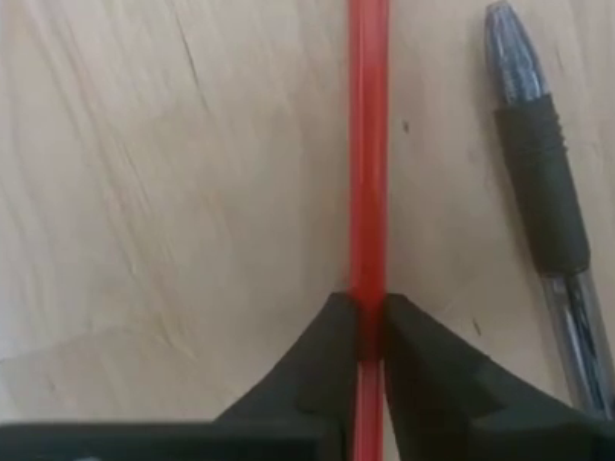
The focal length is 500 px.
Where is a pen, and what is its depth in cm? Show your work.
Location: (527, 119)
Opposite edges: (524, 221), (579, 206)
Size in the image = sqrt((579 - 524)**2 + (221 - 206)**2) = 57 px
Physical size ~ 1.0 cm
Depth = focal length * physical size / size in the image = 500 * 1.0 / 57 = 8.8 cm
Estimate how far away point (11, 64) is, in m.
0.090
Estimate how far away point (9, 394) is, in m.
0.107
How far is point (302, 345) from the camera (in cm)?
8.0
